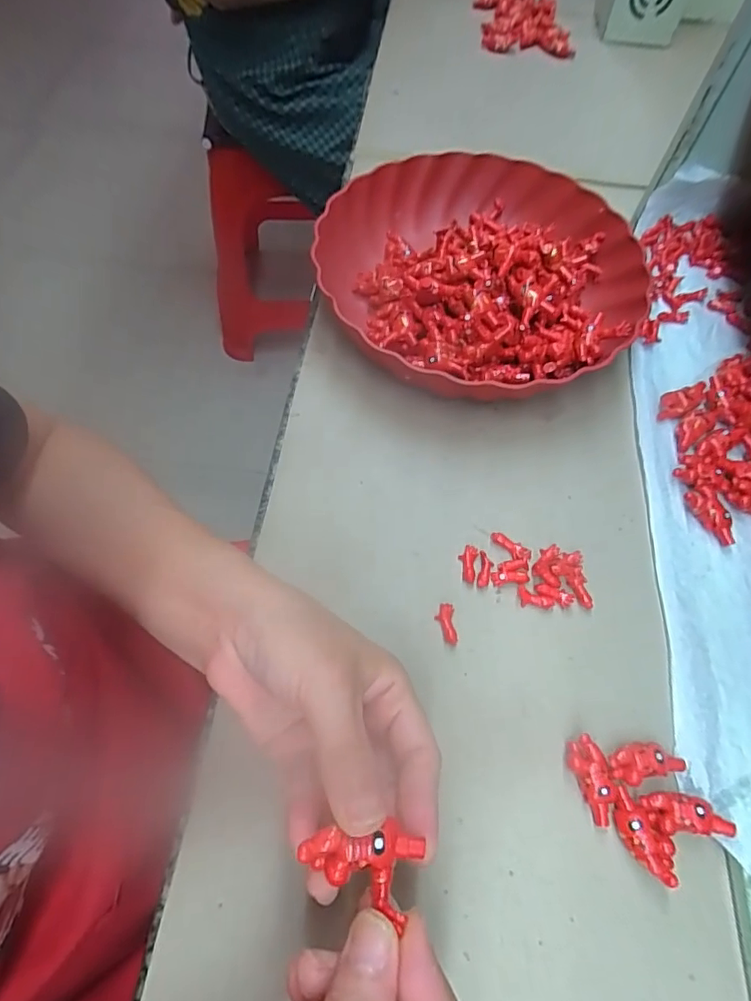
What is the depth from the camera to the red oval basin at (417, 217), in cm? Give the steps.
Edges: (316, 277), (648, 277)
Physical size across the line of sight ≈ 25.7 cm
Apparent size = 648 - 316 = 332 px
Focal length ≈ 530 px
Depth = focal length · physical size / apparent size = 530 · 25.7 / 332 = 41.0 cm
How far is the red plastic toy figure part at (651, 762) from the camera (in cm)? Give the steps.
Edges: (615, 780), (679, 758)
Physical size across the line of sight ≈ 3.6 cm
Apparent size = √((679 - 615)² + (780 - 758)²) = 68 px
Depth = focal length · physical size / apparent size = 530 · 3.6 / 68 = 28.1 cm
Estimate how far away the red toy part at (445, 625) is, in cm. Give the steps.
Edges: (443, 603), (450, 646)
Physical size across the line of sight ≈ 2.6 cm
Apparent size = √((450 - 443)² + (646 - 603)²) = 44 px
Depth = focal length · physical size / apparent size = 530 · 2.6 / 44 = 31.3 cm
